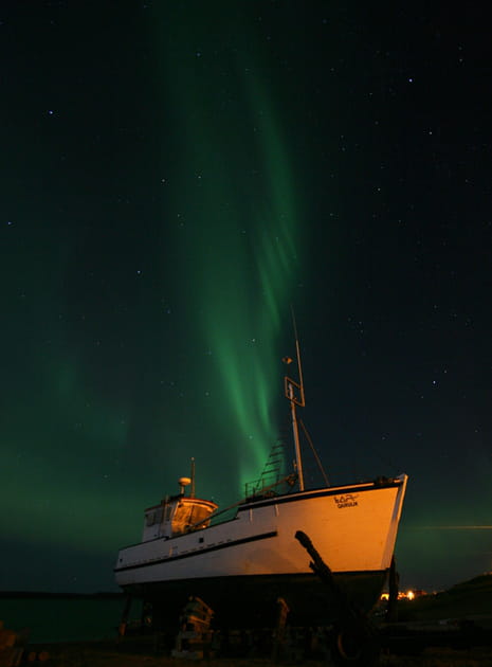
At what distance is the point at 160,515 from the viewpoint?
86.7ft

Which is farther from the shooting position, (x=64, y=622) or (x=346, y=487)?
(x=64, y=622)

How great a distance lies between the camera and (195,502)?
1022 inches

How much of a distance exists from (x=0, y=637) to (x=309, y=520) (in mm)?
10444

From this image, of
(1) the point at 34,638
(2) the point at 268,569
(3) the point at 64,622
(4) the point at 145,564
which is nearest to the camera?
(2) the point at 268,569

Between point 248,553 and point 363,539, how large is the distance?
4.73 m

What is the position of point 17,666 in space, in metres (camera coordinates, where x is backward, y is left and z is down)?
(-12.84, 6.93, 10.10)

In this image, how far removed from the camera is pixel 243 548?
17.1 metres

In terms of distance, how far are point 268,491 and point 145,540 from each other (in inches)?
484

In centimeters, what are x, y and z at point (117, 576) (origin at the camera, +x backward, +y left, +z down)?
(-2830, 856, 1623)

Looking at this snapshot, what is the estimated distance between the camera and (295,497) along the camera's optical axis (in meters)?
16.3

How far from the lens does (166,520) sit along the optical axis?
1003 inches

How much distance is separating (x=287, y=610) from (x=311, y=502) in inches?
153

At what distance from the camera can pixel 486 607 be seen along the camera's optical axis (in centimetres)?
2819

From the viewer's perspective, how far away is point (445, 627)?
24.7 ft

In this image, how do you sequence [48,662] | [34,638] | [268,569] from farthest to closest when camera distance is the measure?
[34,638]
[268,569]
[48,662]

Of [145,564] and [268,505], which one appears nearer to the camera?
[268,505]

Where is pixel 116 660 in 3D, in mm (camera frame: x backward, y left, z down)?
(-14109, 4303, 10880)

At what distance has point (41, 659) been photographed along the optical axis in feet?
45.7

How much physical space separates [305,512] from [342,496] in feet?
5.03

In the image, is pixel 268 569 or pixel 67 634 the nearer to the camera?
pixel 268 569

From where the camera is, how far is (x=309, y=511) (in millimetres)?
15797

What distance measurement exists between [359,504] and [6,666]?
39.7 feet
